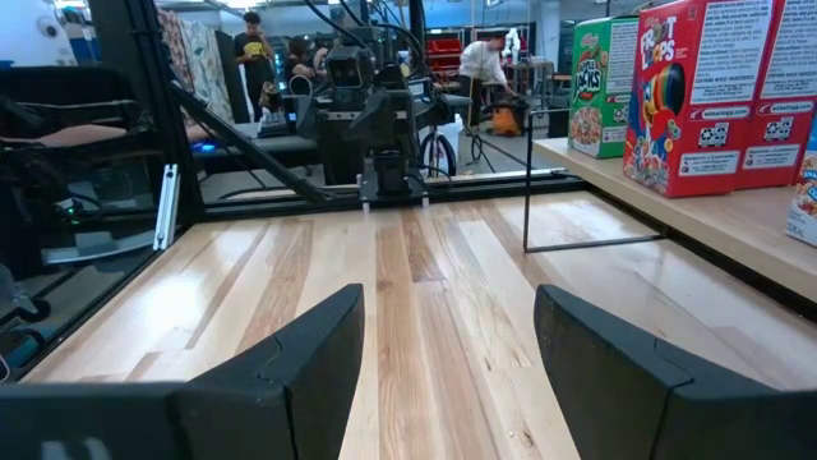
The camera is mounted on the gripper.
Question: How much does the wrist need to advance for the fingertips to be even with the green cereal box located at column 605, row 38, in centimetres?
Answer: ~30.3 centimetres

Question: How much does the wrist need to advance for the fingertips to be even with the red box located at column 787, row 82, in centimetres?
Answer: ~17.8 centimetres

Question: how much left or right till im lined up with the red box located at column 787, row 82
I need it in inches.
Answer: 8.8 inches to the right

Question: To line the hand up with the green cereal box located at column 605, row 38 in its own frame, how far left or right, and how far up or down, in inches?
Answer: 6.2 inches to the right and 3.5 inches up

